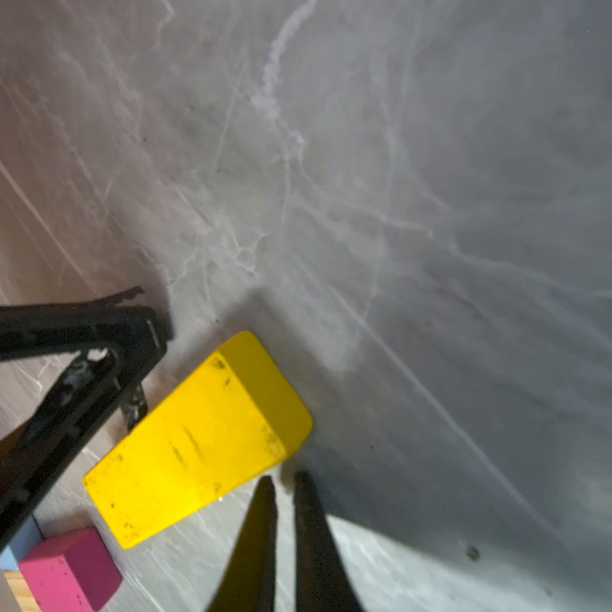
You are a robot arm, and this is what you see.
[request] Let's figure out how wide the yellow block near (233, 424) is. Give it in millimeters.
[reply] 28 mm.
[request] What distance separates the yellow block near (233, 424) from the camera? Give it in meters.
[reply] 0.083 m.
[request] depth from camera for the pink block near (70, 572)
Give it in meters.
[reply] 0.148 m.
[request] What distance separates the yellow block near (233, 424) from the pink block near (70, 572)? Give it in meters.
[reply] 0.133 m.
